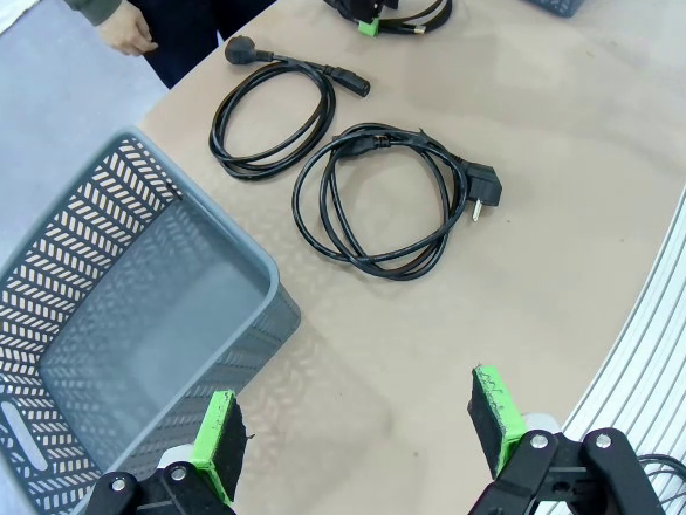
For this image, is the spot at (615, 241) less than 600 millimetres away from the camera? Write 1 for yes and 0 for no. 1
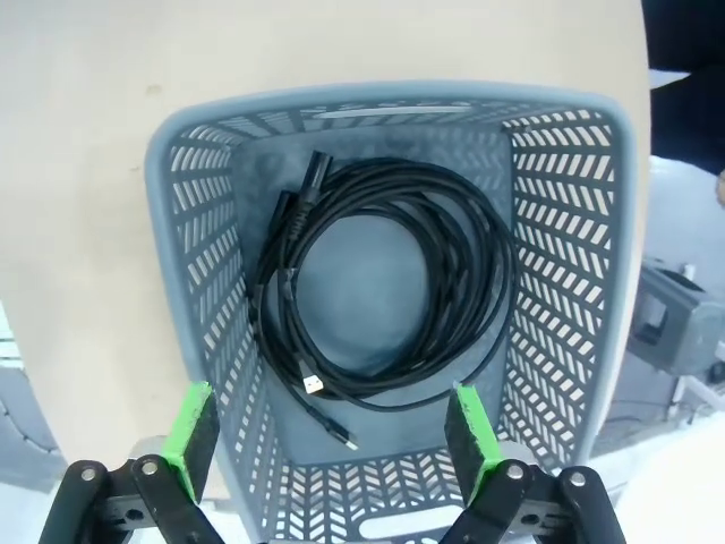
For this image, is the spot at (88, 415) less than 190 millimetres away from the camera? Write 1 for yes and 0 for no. 0
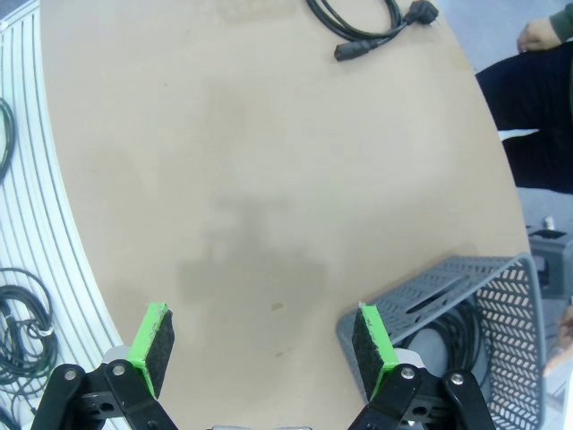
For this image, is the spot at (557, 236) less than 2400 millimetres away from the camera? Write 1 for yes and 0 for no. 1
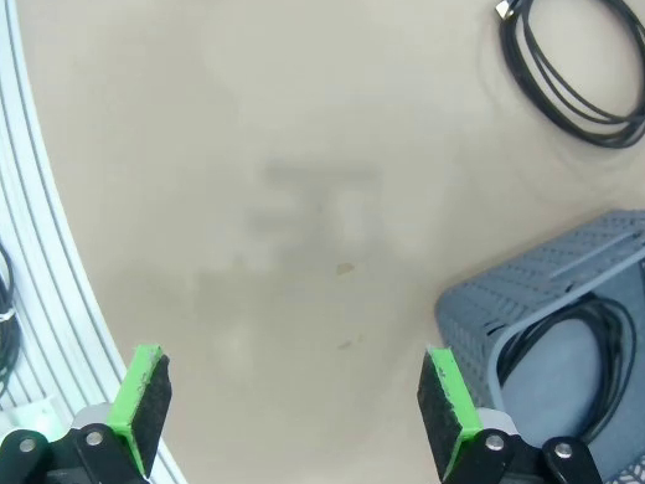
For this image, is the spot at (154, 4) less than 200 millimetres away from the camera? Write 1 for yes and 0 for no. 0
